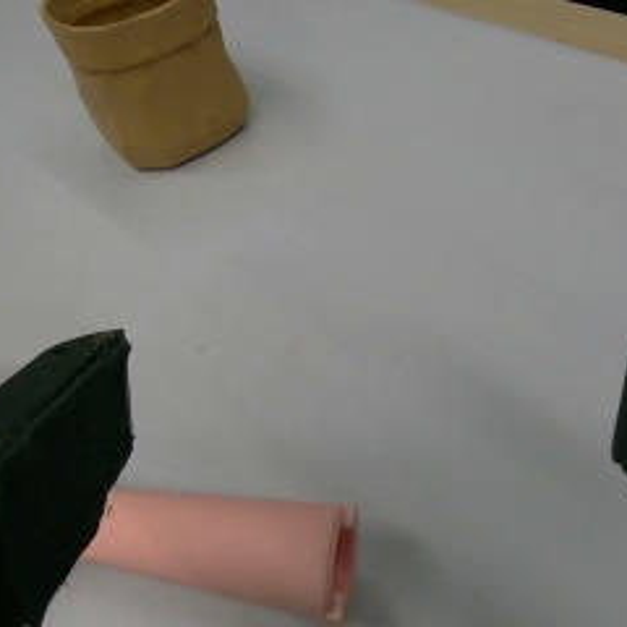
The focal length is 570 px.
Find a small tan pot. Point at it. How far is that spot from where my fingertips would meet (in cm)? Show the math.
Where the fingertips would meet: at (360, 346), depth: about 11.2 cm
Small tan pot: at (155, 74), depth: about 26.1 cm
Forward = object depth - fingertip depth = 26.1 - 11.2 = 14.9 cm
Right of the fingertips: about -8.3 cm
Down from the fingertips: about -11.7 cm
Straight-line distance = sqrt(forward^2 + right^2 + down^2) = sqrt(14.9^2 + (-8.3)^2 + (-11.7)^2) = 20.7 cm
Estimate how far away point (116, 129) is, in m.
0.283
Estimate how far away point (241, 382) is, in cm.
21.9
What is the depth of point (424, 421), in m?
0.201
